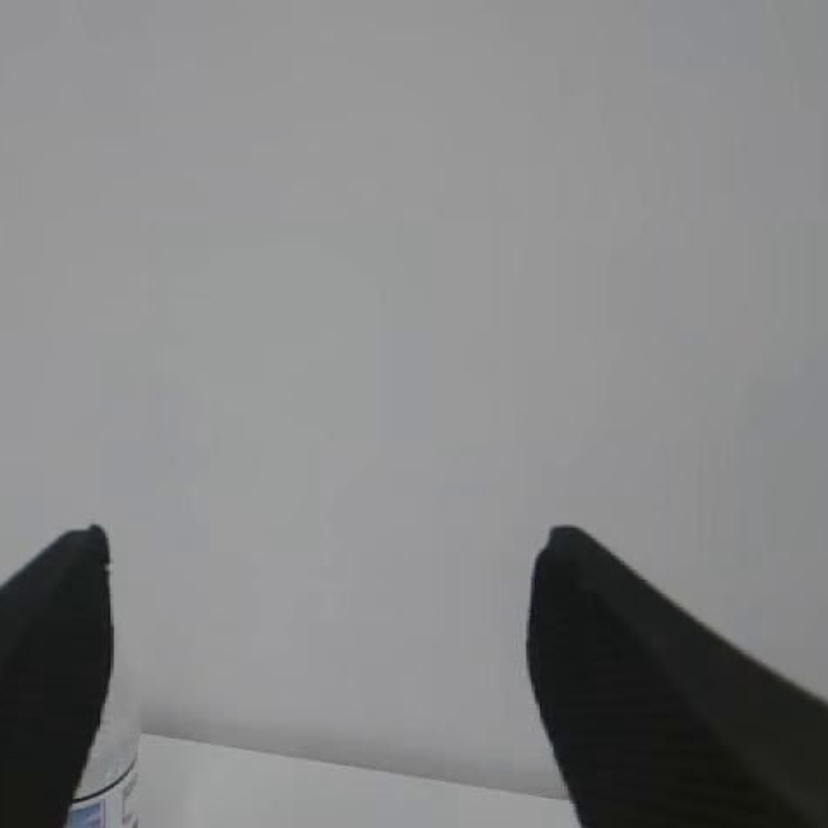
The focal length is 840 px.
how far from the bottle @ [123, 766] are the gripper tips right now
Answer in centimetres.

31.0 cm

